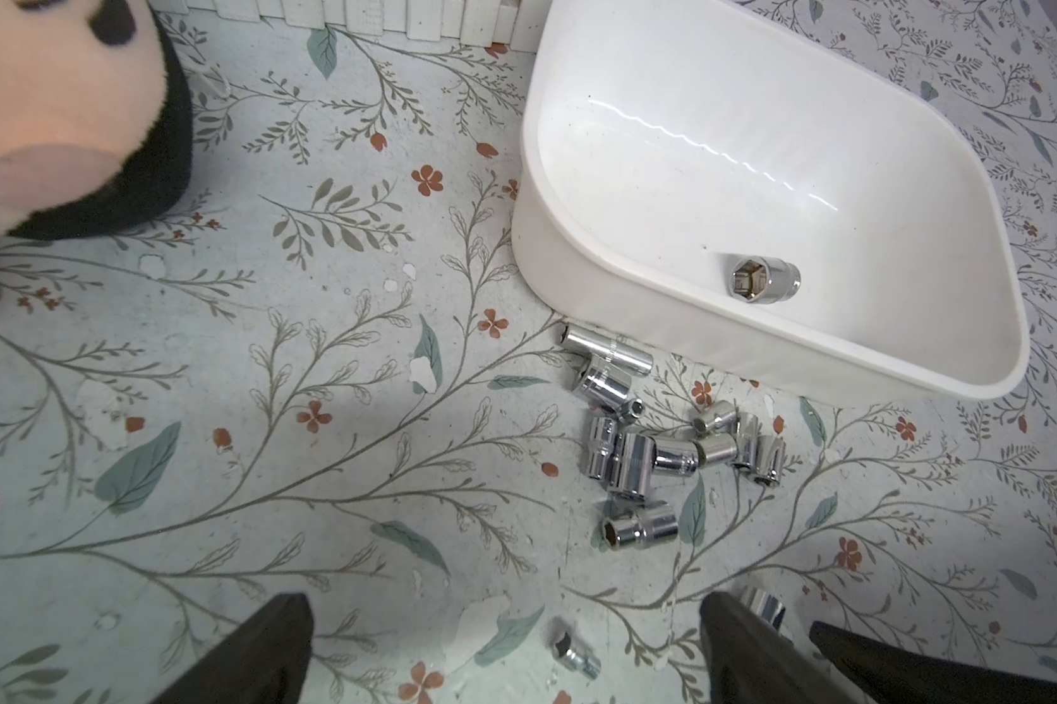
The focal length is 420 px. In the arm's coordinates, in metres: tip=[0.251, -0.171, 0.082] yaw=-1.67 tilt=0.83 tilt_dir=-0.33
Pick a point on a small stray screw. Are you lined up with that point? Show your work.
Small stray screw: at (570, 649)
Going straight down, the gripper lands at: (467, 578)
Error right in the picture ~ 0.041 m
Error up in the picture ~ -0.024 m
Picture right, in the arm's axes = (cos(yaw), sin(yaw)) = (cos(-1.67), sin(-1.67)) = (-0.099, -0.995)
Picture up, in the arm's axes = (-sin(yaw), cos(yaw)) = (0.995, -0.099)
Move = error right * picture right + error up * picture up = 0.041 * (-0.099, -0.995) + (-0.024) * (0.995, -0.099) = (-0.028, -0.038) m
Target = tip + move = (0.251, -0.171) + (-0.028, -0.038) = (0.223, -0.209) m
Length of the move = sqrt((-0.028)**2 + (-0.038)**2) = 0.047 m
Lined up (within 0.02 m)? 0.047 >= 0.02, so no
